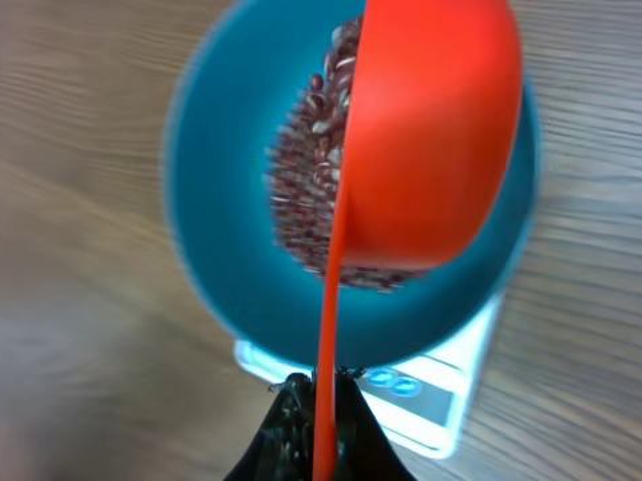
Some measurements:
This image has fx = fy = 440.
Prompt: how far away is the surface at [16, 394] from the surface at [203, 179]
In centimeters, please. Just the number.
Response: 40.4

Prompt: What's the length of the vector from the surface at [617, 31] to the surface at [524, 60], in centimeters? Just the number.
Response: 4.3

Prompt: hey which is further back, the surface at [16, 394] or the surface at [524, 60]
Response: surface at [16, 394]

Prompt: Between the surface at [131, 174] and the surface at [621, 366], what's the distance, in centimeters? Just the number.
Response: 37.3

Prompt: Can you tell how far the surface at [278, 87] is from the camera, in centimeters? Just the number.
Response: 23.1

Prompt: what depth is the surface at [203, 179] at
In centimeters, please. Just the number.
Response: 22.8

